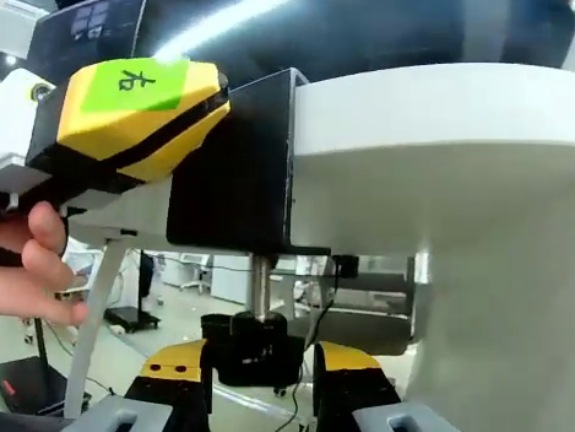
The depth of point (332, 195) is 3.8 inches.
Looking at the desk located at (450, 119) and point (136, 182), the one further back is point (136, 182).
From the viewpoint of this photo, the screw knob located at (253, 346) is 3.4 inches away.
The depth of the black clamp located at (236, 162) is 2.8 inches.
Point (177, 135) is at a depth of 2.8 inches.
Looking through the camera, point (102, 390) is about 27.7 inches away.
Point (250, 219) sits 2.6 inches from the camera.
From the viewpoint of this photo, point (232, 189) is 2.8 inches away.
